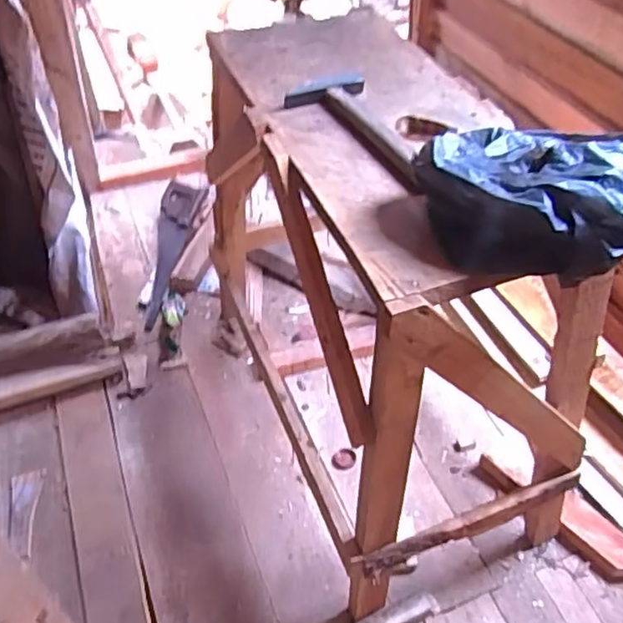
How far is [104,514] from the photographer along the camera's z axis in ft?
3.685

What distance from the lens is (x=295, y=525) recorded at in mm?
1104

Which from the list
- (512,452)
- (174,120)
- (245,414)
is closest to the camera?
(512,452)

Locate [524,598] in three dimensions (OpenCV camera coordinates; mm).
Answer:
(341, 461, 994)

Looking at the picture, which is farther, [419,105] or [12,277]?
[12,277]

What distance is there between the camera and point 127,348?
140.0 cm

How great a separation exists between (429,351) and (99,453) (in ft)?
2.802

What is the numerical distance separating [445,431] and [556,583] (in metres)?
0.332

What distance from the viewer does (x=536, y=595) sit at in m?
0.998

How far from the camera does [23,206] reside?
176.2cm

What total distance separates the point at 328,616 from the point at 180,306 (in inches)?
29.69

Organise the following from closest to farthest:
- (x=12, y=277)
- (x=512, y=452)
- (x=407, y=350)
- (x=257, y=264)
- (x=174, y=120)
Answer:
(x=407, y=350)
(x=512, y=452)
(x=257, y=264)
(x=12, y=277)
(x=174, y=120)

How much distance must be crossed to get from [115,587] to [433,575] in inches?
20.36

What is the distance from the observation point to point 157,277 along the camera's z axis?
5.088 feet

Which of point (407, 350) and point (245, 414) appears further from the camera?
point (245, 414)

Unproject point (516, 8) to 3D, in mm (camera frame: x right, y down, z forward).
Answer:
(443, -652, 1398)

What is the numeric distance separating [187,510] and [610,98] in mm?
1158

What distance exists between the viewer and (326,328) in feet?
2.451

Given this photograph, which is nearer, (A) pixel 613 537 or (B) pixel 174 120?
(A) pixel 613 537

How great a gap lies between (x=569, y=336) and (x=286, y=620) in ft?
2.054

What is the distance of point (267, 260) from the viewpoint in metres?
1.500

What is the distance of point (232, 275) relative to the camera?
126.4 cm

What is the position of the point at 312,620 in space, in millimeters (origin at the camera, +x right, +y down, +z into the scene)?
(2, 488, 990)
